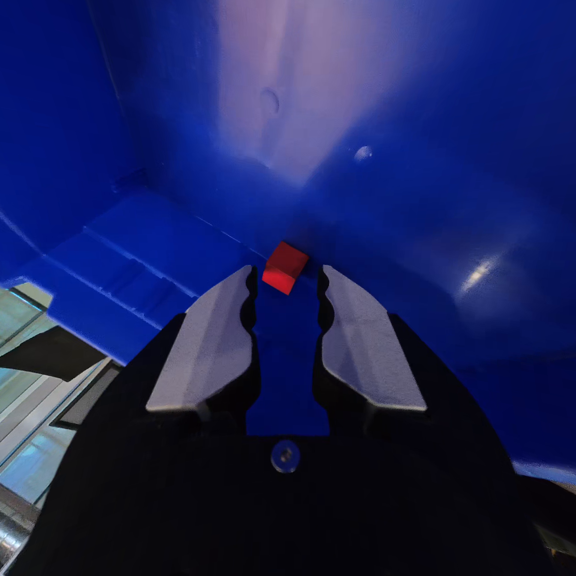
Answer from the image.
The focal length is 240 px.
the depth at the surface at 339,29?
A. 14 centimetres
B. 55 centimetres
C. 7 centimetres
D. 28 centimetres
C.
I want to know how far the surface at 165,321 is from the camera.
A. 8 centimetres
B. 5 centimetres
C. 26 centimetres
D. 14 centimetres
D.
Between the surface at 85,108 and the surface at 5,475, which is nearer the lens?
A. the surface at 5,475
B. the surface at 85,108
B.
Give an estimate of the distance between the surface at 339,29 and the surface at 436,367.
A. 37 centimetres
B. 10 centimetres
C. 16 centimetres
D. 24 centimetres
B.
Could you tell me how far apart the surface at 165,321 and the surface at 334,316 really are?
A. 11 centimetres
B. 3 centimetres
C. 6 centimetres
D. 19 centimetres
A.
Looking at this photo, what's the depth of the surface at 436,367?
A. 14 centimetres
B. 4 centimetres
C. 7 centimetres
C.
